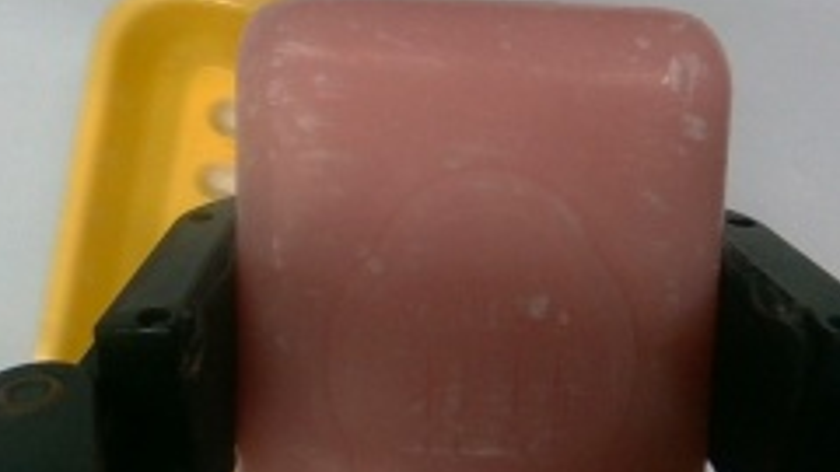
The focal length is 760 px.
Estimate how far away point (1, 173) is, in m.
0.217
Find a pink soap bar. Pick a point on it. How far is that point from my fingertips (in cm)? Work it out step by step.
Where the fingertips would meet: pixel (443, 264), depth: about 11.2 cm
Pink soap bar: pixel (481, 155), depth: about 6.9 cm
Forward = object depth - fingertip depth = 6.9 - 11.2 = -4.3 cm
Right of the fingertips: about 0.0 cm
Down from the fingertips: about -1.2 cm
Total distance = sqrt(forward^2 + right^2 + down^2) = sqrt((-4.3)^2 + 0.0^2 + (-1.2)^2) = 4.5 cm
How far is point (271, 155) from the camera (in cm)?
7.0
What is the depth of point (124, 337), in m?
0.065
